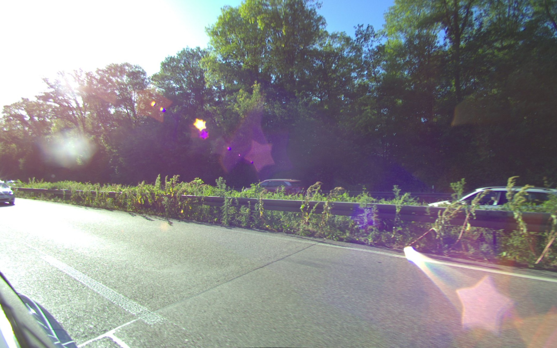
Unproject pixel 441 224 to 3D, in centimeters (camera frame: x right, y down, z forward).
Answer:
(282, 84, 489)

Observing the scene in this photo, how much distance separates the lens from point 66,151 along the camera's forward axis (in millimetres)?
61593

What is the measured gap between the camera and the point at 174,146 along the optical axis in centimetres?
4042

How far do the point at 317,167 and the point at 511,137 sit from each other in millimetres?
15071

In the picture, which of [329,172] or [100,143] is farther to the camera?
[100,143]

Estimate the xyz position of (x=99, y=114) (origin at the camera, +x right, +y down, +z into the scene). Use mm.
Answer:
(-38126, -12342, 63337)

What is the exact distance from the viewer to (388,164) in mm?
25895

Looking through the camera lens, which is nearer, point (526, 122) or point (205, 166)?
point (526, 122)

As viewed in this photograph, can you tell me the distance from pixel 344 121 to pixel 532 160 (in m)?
14.3

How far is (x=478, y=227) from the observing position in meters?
5.22

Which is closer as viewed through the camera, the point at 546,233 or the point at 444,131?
the point at 546,233

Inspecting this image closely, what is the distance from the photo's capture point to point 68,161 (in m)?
60.9

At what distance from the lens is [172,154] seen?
39689 millimetres

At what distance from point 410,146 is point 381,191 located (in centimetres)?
516

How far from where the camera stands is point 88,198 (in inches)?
623

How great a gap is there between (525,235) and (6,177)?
107m

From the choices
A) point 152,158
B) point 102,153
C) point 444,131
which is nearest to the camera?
point 444,131

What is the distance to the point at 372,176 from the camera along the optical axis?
85.3ft

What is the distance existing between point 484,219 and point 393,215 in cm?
151

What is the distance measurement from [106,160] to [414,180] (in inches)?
2108

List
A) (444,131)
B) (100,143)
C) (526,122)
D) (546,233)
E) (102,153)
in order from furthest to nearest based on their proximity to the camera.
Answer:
1. (100,143)
2. (102,153)
3. (444,131)
4. (526,122)
5. (546,233)

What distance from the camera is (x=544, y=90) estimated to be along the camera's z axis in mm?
19563

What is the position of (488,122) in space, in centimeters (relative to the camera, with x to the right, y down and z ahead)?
(1685, -387, 2278)
